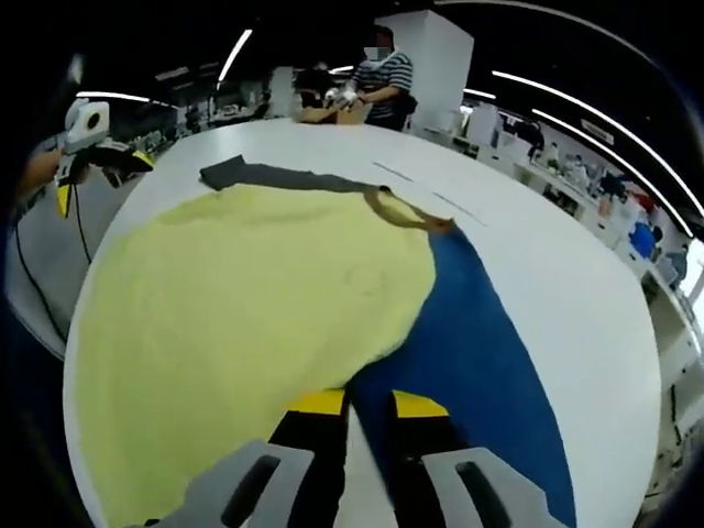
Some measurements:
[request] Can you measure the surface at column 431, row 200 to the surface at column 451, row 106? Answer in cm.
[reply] 312.0 centimeters
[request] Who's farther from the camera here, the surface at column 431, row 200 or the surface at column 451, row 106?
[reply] The surface at column 451, row 106
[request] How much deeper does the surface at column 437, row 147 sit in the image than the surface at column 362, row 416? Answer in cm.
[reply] 73.5 centimeters
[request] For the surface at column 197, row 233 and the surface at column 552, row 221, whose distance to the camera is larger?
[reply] The surface at column 552, row 221
